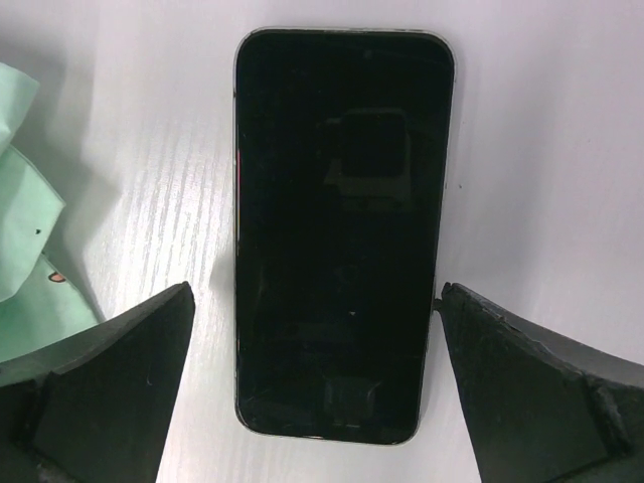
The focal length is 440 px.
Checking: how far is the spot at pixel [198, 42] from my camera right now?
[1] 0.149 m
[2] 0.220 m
[1]
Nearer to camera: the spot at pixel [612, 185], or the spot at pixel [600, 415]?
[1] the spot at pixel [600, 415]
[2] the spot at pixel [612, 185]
[1]
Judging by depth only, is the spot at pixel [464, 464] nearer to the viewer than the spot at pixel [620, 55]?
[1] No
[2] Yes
[1]
